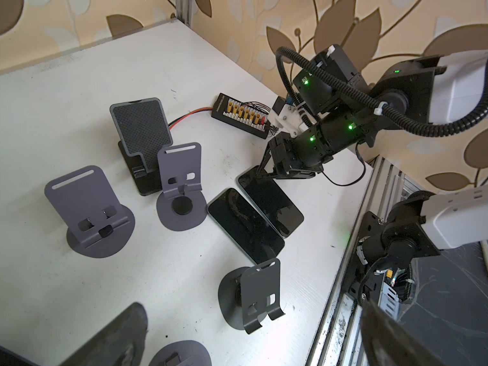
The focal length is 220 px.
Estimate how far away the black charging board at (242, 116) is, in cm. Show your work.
Actual size ~ 13.9 cm
Edges: (214, 103), (269, 128)
Size in the image = sqrt((269 - 214)**2 + (128 - 103)**2) = 60 px
Distance = focal length * actual size / size in the image = 220 * 13.9 / 60 = 51.0 cm
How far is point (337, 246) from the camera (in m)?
0.436
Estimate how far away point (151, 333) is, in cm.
28.4
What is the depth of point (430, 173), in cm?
58.9
